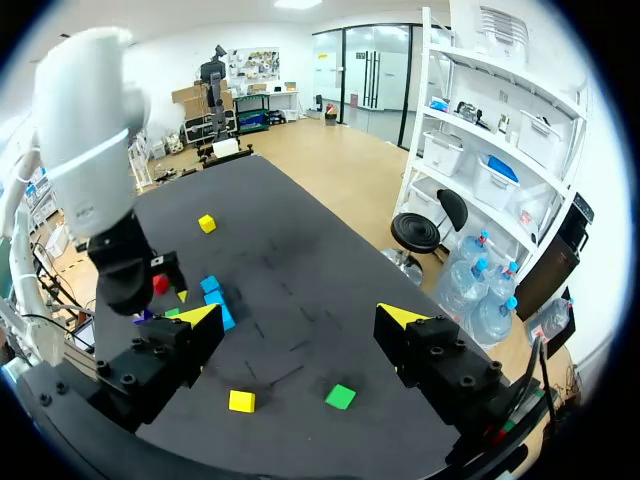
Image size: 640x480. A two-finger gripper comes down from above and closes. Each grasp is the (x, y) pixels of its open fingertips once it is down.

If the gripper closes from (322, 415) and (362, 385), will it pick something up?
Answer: Yes

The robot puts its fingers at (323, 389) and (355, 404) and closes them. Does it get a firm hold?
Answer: Yes

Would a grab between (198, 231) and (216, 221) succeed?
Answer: Yes

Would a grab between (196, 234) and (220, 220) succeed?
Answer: Yes

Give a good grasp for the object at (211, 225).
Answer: [[197, 233], [218, 220]]

